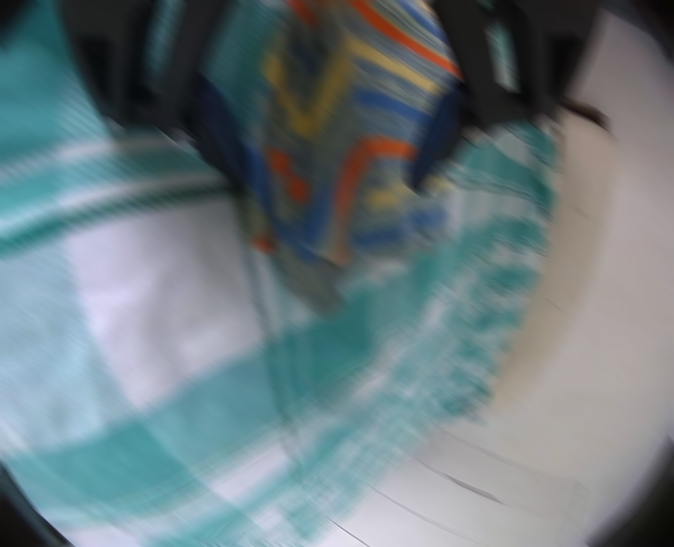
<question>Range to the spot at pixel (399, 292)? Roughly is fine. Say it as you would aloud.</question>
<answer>Two hundred twenty-four millimetres.</answer>
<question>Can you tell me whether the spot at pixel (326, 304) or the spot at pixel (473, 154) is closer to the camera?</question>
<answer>The spot at pixel (326, 304).</answer>
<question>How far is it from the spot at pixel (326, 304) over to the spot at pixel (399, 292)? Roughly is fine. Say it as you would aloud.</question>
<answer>One hundred five millimetres.</answer>
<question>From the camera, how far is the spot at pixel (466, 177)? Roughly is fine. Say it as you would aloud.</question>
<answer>Three hundred ten millimetres.</answer>
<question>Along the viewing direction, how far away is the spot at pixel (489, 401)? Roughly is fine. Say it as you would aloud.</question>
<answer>One thousand one hundred sixty-four millimetres.</answer>
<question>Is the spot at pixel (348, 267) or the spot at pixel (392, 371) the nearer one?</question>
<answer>The spot at pixel (348, 267).</answer>
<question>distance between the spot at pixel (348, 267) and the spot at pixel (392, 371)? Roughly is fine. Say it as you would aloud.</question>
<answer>Two hundred eighteen millimetres.</answer>
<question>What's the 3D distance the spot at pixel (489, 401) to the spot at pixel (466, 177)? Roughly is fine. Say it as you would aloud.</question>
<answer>One thousand four hundred ninety-nine millimetres.</answer>
